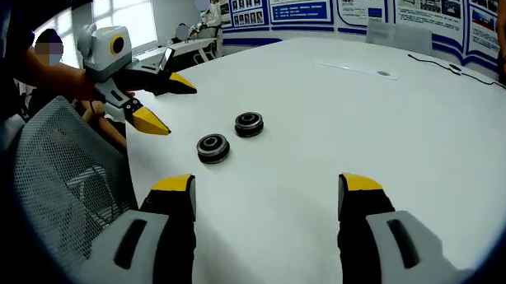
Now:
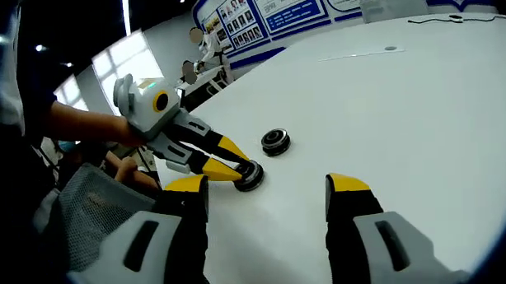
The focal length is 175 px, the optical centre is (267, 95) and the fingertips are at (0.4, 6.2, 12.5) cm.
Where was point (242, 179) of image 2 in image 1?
[208, 150]
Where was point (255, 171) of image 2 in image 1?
[221, 146]
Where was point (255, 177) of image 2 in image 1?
[220, 152]
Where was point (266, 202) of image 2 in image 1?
[226, 179]
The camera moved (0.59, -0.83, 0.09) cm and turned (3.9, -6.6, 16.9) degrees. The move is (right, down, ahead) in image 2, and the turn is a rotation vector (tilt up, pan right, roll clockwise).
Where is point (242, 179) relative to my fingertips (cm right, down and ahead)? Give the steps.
Match in image 1: (208, 150)
Lens distortion: small
Without the rotation = (208, 150) rotated by (-3.9, 6.6, -16.9) degrees = (248, 174)
Parallax in x = 248 − 242 = 6 px, too small to triangulate
Depth ≈ 19.8 cm
Right of the camera ≈ -3.0 cm
Down from the camera ≈ 10.4 cm
Offset = (right, down, depth) − fingertips = (-3.0, 10.4, 19.8) − (0.4, 6.2, 12.5) = (-3.4, 4.2, 7.3) cm
Between the fingers? no
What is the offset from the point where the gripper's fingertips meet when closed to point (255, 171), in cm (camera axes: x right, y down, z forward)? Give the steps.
Match in image 1: (221, 146)
Lens distortion: small
Without the rotation = (221, 146) rotated by (-3.9, 6.6, -16.9) degrees = (259, 166)
Parallax in y = 166 − 171 = -5 px, too small to triangulate
Depth ≈ 20.4 cm
Right of the camera ≈ -1.5 cm
Down from the camera ≈ 9.6 cm
Offset = (right, down, depth) − fingertips = (-1.5, 9.6, 20.4) − (0.4, 6.2, 12.5) = (-1.9, 3.4, 7.9) cm
Between the fingers? no
